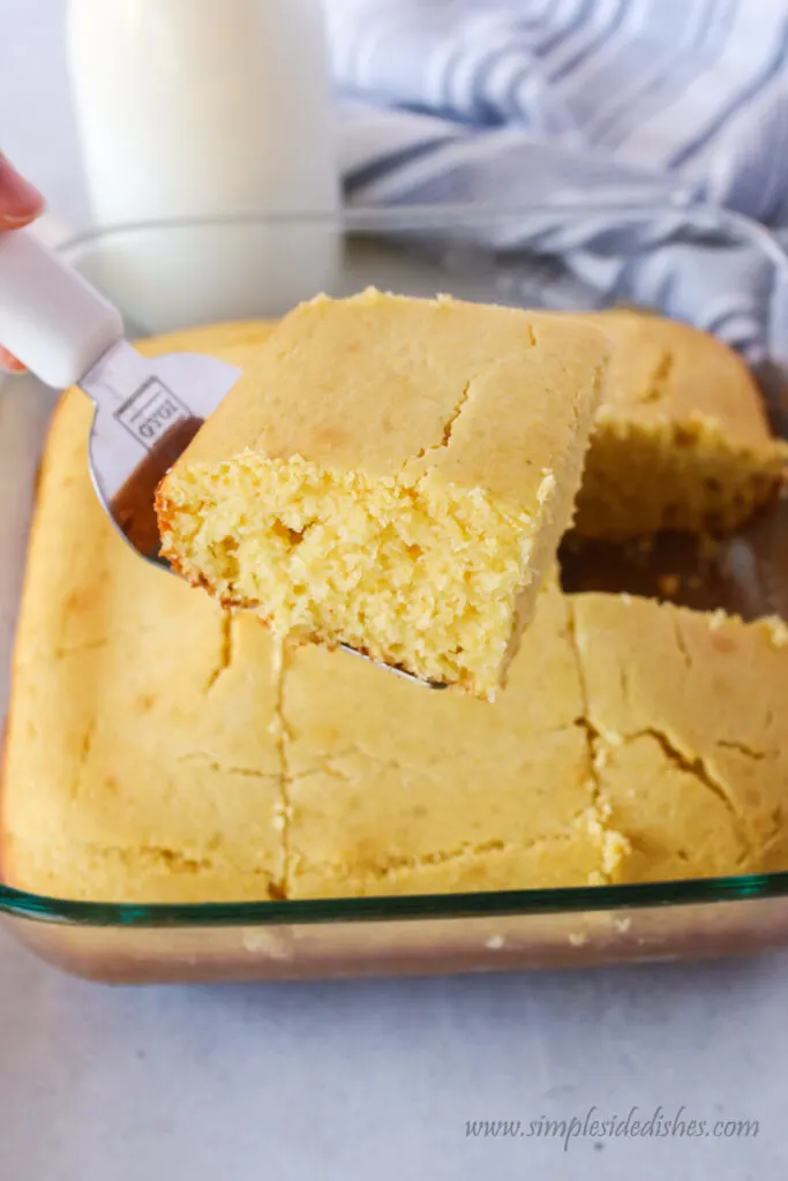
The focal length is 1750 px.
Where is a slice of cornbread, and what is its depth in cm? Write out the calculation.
Position in the image: (392, 479)
Edge pixels: (184, 574), (601, 376)
Span in pixels = sqrt((601 - 184)**2 + (574 - 376)**2) = 462 px
Actual span ~ 7.8 cm
Distance = focal length * actual span / span in pixels = 1750 * 7.8 / 462 = 29.5 cm
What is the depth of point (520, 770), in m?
0.322
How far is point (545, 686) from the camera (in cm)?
33.1
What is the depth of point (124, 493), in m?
0.325
